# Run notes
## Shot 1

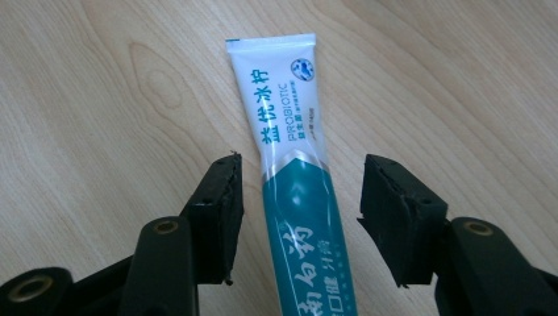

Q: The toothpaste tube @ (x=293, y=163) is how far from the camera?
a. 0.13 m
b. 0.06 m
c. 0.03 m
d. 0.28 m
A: a. 0.13 m
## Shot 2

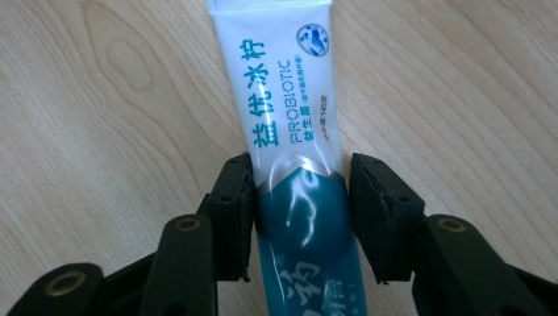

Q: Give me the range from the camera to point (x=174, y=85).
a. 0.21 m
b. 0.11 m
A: b. 0.11 m
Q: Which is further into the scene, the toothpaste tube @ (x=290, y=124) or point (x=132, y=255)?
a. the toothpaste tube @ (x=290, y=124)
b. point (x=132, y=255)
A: b. point (x=132, y=255)
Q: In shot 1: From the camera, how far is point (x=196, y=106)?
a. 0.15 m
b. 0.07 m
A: a. 0.15 m
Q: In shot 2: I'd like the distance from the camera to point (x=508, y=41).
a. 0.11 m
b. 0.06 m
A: a. 0.11 m
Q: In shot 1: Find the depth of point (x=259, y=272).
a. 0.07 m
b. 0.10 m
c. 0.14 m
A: c. 0.14 m
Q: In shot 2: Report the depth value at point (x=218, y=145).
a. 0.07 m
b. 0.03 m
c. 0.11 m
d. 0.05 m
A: c. 0.11 m
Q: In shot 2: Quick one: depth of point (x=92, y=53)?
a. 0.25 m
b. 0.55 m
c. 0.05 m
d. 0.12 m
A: d. 0.12 m
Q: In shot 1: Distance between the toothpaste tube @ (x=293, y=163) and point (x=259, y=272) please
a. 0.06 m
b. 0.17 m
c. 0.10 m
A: a. 0.06 m
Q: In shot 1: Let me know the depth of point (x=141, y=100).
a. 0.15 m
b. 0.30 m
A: a. 0.15 m
